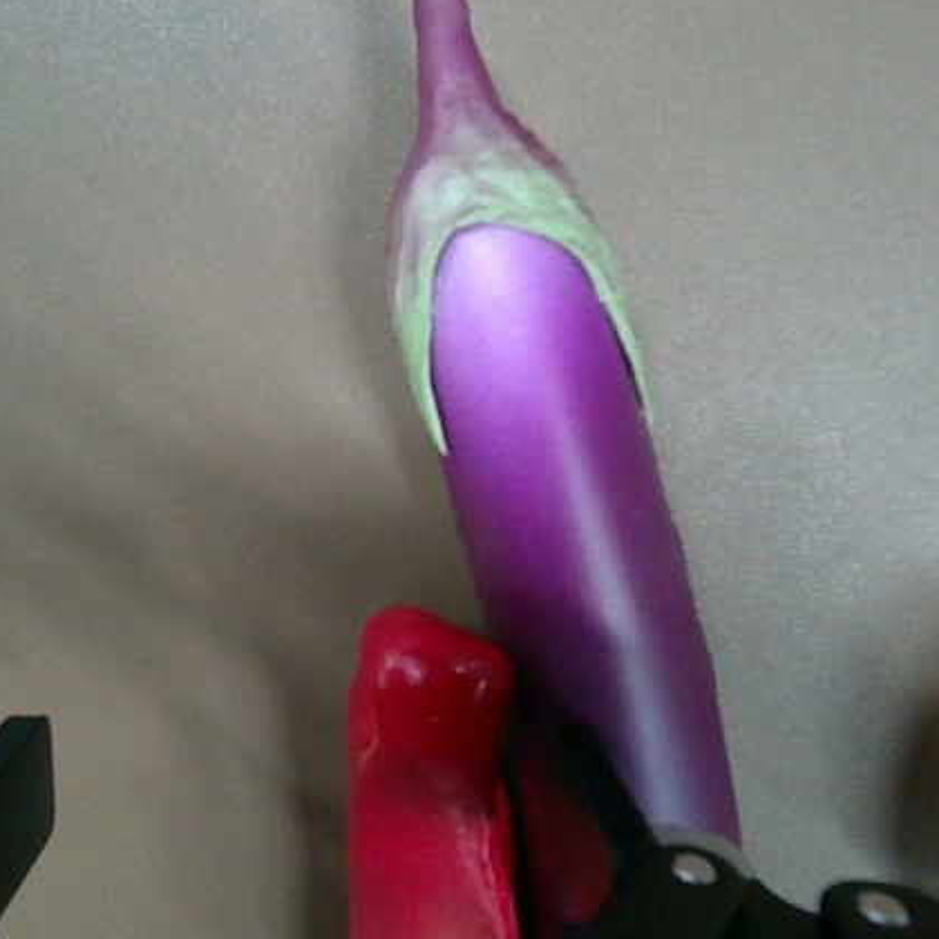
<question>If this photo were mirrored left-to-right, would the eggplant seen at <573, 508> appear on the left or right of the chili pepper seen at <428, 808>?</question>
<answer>Left</answer>
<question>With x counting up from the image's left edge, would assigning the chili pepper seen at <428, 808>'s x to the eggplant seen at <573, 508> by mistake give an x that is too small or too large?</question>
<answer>Too small</answer>
